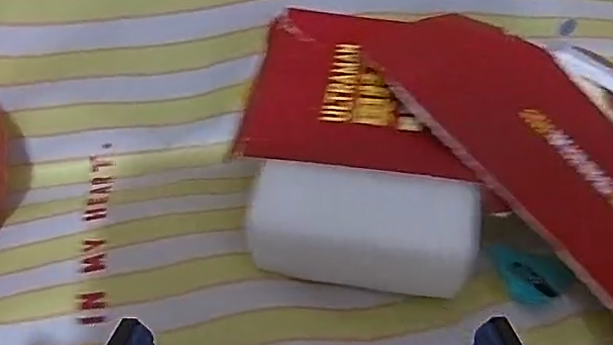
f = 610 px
Give me a length estimate for the white rectangular foam-like block at pixel (x=373, y=229). Use centimeters.
7.2cm
How broad is the white rectangular foam-like block at pixel (x=373, y=229)? Use centimeters.
3.7cm
